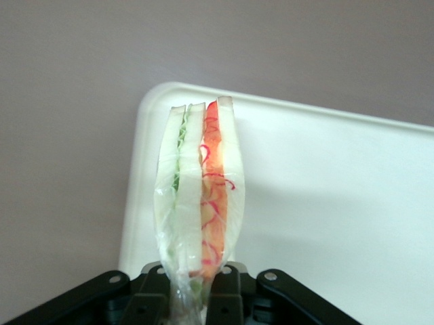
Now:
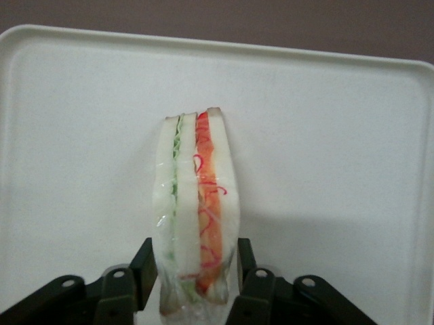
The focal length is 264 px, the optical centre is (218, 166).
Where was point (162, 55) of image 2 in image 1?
[292, 119]
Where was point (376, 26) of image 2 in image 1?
out of view
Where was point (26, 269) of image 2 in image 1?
hidden
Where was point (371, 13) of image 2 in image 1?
out of view
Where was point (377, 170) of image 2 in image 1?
out of view
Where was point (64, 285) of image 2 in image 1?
on the gripper
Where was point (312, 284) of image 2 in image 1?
on the gripper
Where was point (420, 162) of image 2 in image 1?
out of view
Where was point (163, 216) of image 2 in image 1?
moved
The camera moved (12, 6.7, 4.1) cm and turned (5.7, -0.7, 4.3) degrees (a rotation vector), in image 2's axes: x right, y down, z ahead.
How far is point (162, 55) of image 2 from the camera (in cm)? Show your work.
Match in image 1: (292, 119)
Lens distortion: small
With the camera's turn undone = (292, 119) rotated by (-5.7, 0.7, -4.3) degrees = (292, 140)
Disparity in x = 292 - 162 = 130 px
Pixels from centre = 292 - 218 = 74 px
Depth = (focal length * move right - pixels from centre * move ahead) / disparity = (264 * 12 - 74 * 4.1) / 130 = (3168 - 303.4) / 130 = 2864.6 / 130 = 22.0 cm
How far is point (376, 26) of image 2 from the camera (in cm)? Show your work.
Match in image 1: out of view, so can't triangulate
Depth by eye ≈ 22.1 cm
